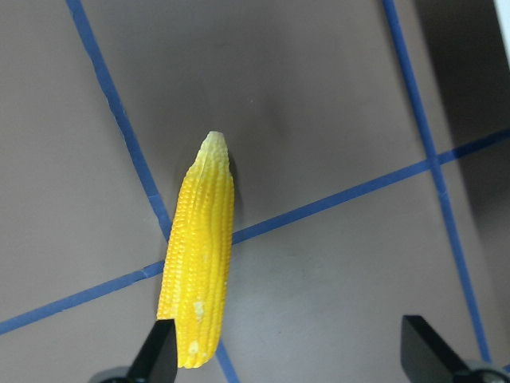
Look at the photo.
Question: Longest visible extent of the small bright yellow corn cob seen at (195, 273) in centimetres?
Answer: 17.0

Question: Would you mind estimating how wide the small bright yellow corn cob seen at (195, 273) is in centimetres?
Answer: 4.4

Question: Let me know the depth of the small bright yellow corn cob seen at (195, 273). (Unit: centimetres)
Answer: 25.9

